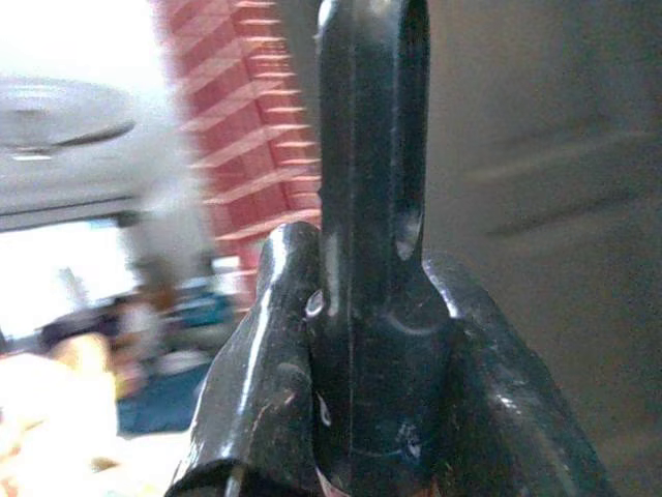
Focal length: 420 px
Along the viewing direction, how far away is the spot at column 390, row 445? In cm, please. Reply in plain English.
Roughly 6.2 centimeters from the viewpoint.
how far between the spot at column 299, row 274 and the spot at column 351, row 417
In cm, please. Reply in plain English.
About 2.5 centimeters, straight-line.
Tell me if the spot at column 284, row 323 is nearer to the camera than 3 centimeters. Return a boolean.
false
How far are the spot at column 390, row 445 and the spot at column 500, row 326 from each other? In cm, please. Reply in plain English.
Approximately 2.4 centimeters.
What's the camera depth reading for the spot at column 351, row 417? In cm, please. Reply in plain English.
The camera is 6.2 centimeters from the spot at column 351, row 417.
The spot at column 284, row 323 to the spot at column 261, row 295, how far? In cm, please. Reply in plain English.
approx 1.0 centimeters
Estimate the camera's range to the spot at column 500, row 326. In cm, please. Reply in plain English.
That's 6.4 centimeters.
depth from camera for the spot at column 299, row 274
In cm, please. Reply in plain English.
Estimated at 7.4 centimeters.
